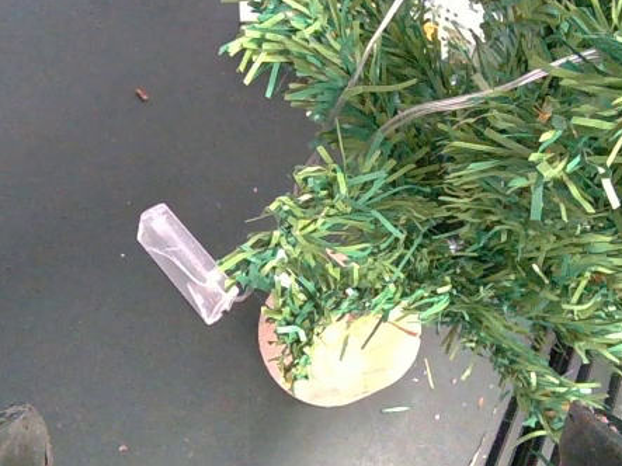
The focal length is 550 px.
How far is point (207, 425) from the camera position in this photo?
1.063ft

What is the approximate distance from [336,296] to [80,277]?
8.76 inches

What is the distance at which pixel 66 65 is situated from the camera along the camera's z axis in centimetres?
40.0

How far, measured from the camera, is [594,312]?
0.196 meters

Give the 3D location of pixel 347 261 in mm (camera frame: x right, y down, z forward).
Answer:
(11, 9, 169)

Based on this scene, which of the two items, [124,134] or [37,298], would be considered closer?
[37,298]

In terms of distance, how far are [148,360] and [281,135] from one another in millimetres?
205

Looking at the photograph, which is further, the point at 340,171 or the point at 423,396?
the point at 423,396

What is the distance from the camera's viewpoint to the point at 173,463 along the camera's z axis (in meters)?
0.309

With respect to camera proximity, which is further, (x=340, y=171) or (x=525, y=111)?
(x=340, y=171)

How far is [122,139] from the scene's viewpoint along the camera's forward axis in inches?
15.35

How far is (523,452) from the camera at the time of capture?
1.297 feet

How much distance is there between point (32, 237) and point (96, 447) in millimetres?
132

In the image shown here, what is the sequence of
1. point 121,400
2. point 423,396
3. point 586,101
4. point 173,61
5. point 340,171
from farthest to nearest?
point 173,61
point 423,396
point 121,400
point 340,171
point 586,101

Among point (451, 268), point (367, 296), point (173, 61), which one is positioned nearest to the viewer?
point (367, 296)

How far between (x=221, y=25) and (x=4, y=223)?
0.804 ft

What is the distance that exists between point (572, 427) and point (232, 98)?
39.1 centimetres

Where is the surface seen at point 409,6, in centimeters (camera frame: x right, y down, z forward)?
(3.0, -7.0, 17.3)

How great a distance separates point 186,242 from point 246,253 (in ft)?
0.620

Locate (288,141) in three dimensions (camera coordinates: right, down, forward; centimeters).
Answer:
(-1.8, -7.3, 44.2)

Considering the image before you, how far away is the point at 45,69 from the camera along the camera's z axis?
15.45 inches

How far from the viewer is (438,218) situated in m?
0.192

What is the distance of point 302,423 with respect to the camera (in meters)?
0.345
